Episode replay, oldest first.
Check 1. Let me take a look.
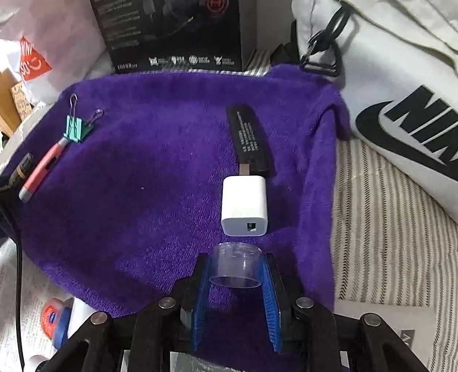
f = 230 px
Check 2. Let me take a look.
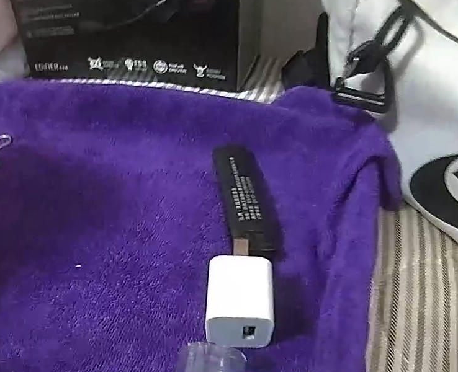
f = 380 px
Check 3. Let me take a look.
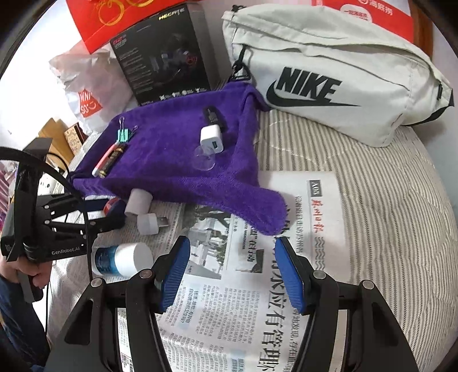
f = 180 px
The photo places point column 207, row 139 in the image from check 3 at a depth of 21.0 centimeters.
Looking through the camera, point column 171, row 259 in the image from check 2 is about 18.1 centimeters away.
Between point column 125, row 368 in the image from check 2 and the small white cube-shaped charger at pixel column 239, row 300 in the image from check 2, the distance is 5.7 centimeters.
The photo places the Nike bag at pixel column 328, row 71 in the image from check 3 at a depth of 15.6 centimeters.
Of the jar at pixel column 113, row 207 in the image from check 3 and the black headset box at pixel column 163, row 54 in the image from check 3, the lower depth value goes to the jar.
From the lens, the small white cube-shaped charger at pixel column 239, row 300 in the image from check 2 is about 13.6 centimeters away.
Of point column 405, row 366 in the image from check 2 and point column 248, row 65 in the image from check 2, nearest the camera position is point column 405, row 366 in the image from check 2.
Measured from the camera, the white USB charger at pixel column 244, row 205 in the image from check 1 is 12.3 centimeters away.
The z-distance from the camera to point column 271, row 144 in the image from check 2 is 22.6 centimeters.
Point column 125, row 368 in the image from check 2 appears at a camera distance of 14.0 centimeters.
